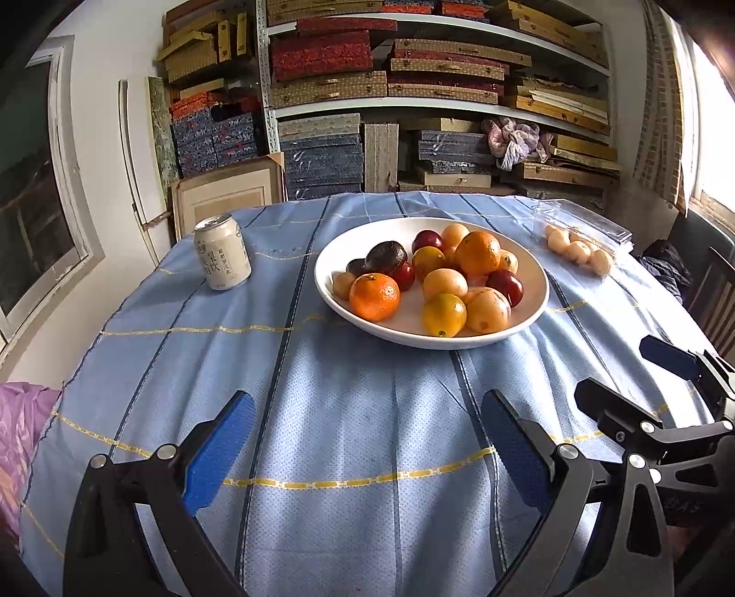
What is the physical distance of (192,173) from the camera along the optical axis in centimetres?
122.4

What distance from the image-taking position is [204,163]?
1203mm

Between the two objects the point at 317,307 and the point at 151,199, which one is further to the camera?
the point at 151,199

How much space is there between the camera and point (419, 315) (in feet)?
0.871

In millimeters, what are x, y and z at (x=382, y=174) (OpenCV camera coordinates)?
(70, -680, 1275)

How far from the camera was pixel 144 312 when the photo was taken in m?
0.314

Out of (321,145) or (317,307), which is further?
(321,145)

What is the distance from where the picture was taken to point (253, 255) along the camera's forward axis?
1.327 ft

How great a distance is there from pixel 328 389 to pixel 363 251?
0.201 metres

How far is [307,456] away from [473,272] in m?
0.220

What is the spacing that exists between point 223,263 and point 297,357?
17.2cm

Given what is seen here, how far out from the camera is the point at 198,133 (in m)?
1.098

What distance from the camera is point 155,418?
7.30 inches

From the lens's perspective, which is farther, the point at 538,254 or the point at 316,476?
the point at 538,254

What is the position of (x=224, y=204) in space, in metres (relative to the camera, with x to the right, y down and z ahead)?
(-0.713, -0.535, 1.197)

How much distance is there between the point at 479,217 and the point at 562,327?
1.071ft

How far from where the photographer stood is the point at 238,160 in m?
1.213

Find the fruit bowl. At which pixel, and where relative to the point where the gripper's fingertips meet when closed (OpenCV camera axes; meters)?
(528, 317), offset (0.139, -0.030, 0.086)
